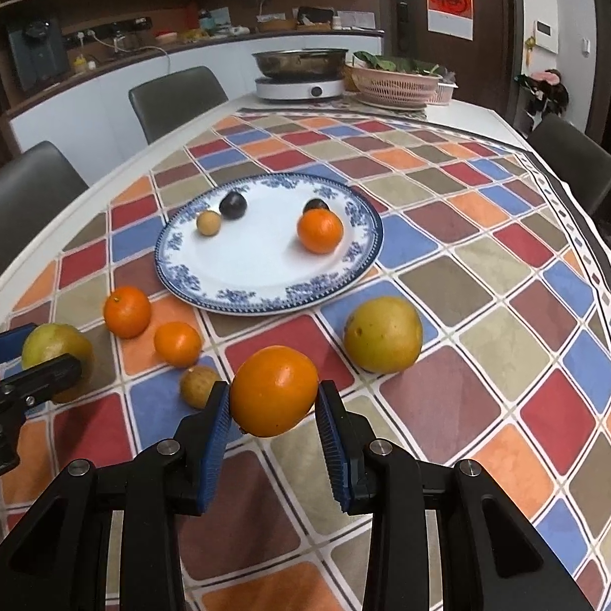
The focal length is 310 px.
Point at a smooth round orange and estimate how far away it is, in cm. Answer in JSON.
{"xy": [274, 391], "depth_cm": 10.5}
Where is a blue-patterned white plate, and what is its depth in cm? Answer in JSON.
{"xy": [189, 273], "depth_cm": 25.9}
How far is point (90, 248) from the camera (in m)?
0.33
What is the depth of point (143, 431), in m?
0.18
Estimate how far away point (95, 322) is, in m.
0.25
